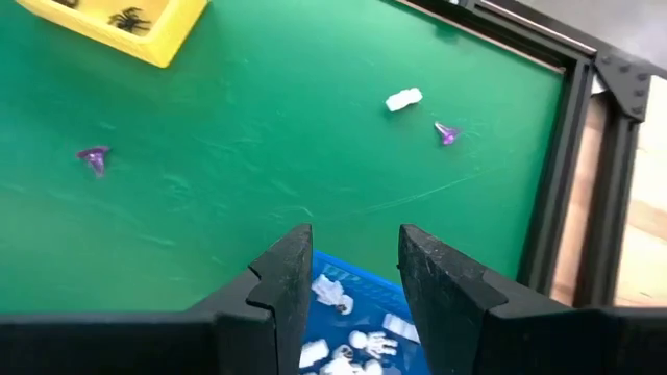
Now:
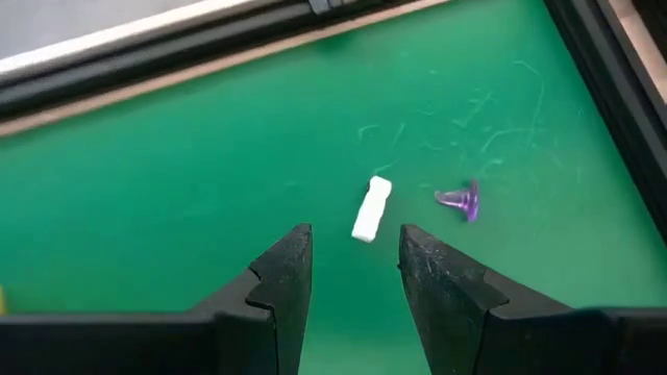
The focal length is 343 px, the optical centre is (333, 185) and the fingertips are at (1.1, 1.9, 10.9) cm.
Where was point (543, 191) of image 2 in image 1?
[489, 163]
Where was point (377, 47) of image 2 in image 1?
[464, 46]
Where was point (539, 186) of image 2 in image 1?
[488, 159]
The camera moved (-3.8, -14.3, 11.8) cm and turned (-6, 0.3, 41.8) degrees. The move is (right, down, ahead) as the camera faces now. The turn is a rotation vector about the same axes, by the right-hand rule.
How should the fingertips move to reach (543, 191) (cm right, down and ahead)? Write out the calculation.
Match in image 1: (489, 163)
Lens distortion: small
Corrected for the turn = (489, 163) rotated by (6, -0.3, -41.8) degrees = (423, 29)
Parallax in y = 29 - 191 = -162 px
Pixels from centre = 29 - 185 = -156 px
Depth = (focal length * move down - pixels from centre * move ahead) / parallax = (343 * (-14.3) - (-156) * 11.8) / (-162) = (-4904.9 - (-1840.8)) / (-162) = -3064.1 / (-162) = 18.9 cm
Right of the camera = (x - centre x) * depth / focal length = (543 - 333) * 18.9 / 343 = 11.6 cm
Down from the camera = (y - centre y) * depth / focal length = (191 - 185) * 18.9 / 343 = 0.3 cm
From the fingertips = (right, down, depth) - fingertips = (11.6, 0.3, 18.9) - (1.1, 1.9, 10.9) = (10.5, -1.6, 8.0) cm
Between the fingers? no
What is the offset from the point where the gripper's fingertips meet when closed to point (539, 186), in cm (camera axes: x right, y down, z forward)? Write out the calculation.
Match in image 1: (488, 159)
Lens distortion: small
Corrected for the turn = (488, 159) rotated by (6, -0.3, -41.8) degrees = (419, 26)
Parallax in y = 26 - 186 = -160 px
Pixels from centre = 26 - 185 = -159 px
Depth = (focal length * move down - pixels from centre * move ahead) / parallax = (343 * (-14.3) - (-159) * 11.8) / (-160) = (-4904.9 - (-1876.2)) / (-160) = -3028.7 / (-160) = 18.9 cm
Right of the camera ≈ 11.5 cm
Down from the camera ≈ 0.1 cm
From the fingertips = (right, down, depth) - fingertips = (11.5, 0.1, 18.9) - (1.1, 1.9, 10.9) = (10.4, -1.8, 8.0) cm
Between the fingers? no
